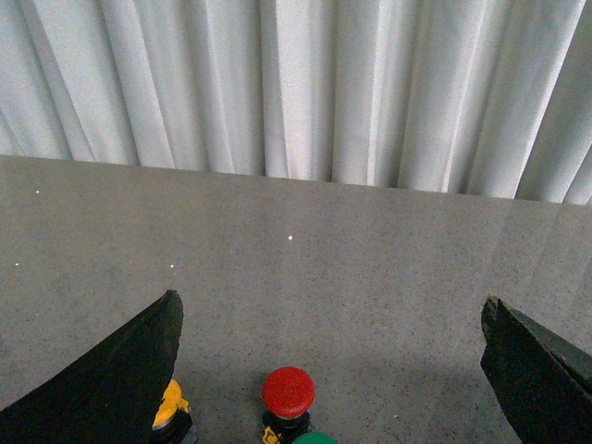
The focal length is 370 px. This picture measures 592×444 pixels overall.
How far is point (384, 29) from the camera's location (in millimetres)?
572

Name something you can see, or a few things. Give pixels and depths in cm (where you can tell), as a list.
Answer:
- yellow button (168, 405): 25.8 cm
- red button (288, 393): 26.3 cm
- green button (316, 438)

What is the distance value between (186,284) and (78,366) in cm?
42.0

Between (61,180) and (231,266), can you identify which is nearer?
(231,266)

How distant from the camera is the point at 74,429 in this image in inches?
2.35

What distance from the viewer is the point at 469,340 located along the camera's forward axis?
39.6 cm

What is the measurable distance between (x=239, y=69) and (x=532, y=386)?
2.186 ft

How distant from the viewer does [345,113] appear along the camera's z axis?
0.648 meters

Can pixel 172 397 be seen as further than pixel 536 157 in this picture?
No

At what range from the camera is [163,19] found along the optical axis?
0.615 meters

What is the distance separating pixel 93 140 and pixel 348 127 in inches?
20.14

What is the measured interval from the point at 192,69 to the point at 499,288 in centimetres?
60.4

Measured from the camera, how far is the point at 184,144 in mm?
751

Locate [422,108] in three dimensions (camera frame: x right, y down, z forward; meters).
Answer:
(0.218, -0.205, 0.633)

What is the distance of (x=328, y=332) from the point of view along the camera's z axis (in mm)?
405

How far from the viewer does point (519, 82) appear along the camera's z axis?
578 millimetres

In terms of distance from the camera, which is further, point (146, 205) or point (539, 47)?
point (146, 205)

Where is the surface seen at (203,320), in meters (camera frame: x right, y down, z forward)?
(-0.106, 0.106, 0.421)
